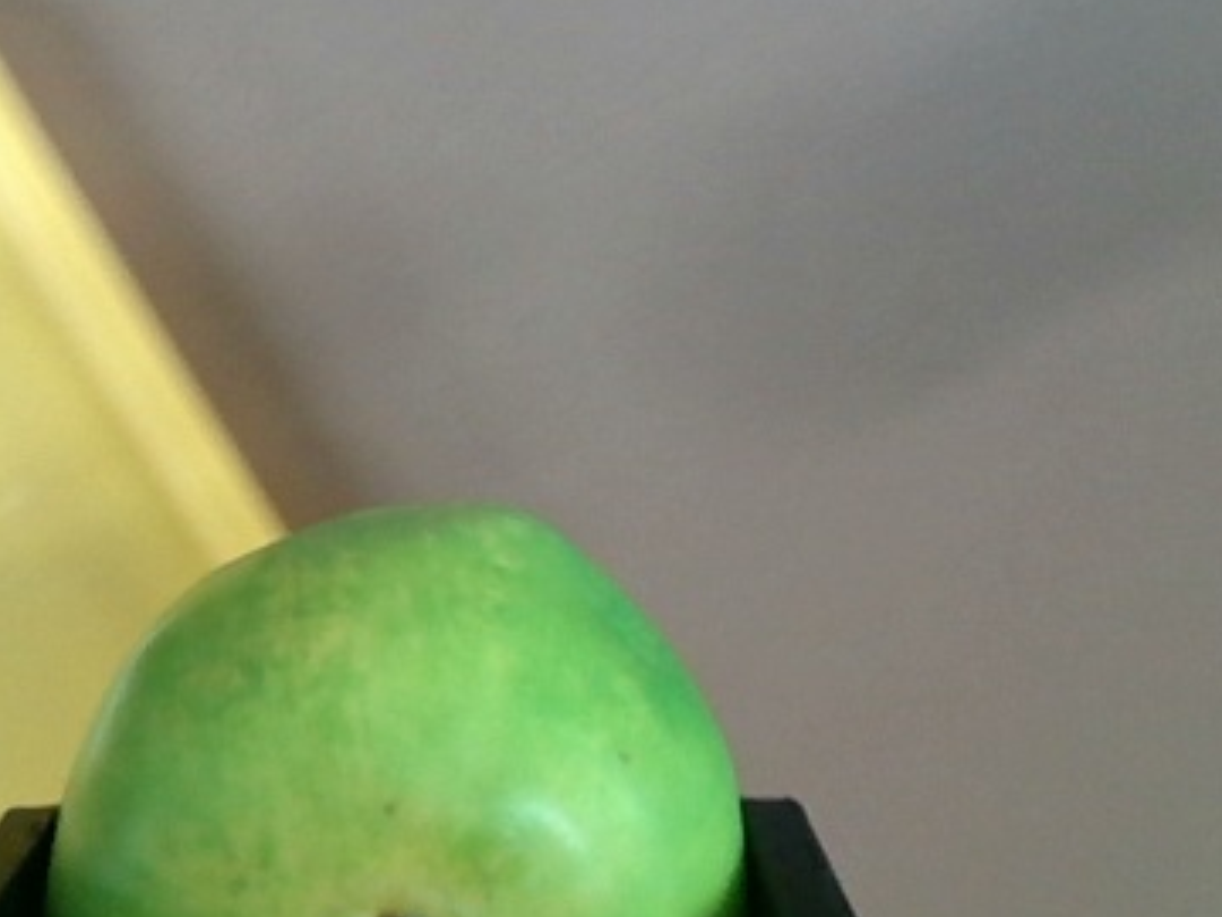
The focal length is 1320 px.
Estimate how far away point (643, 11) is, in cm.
31.5
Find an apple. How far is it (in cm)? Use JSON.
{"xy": [395, 905], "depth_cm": 12.5}
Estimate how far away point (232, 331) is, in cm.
32.8
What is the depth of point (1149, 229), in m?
0.342
